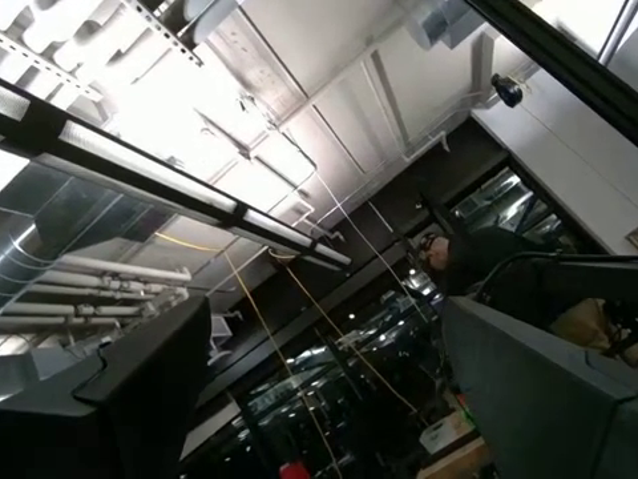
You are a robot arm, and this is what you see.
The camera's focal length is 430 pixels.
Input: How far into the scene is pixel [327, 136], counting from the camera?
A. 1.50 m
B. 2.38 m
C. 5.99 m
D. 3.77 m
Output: D. 3.77 m
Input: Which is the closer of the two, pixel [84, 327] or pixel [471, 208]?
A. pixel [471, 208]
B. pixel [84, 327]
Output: B. pixel [84, 327]
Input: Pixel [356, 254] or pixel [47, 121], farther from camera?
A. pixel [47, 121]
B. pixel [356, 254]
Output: B. pixel [356, 254]
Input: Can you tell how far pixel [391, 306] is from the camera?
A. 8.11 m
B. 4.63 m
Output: B. 4.63 m
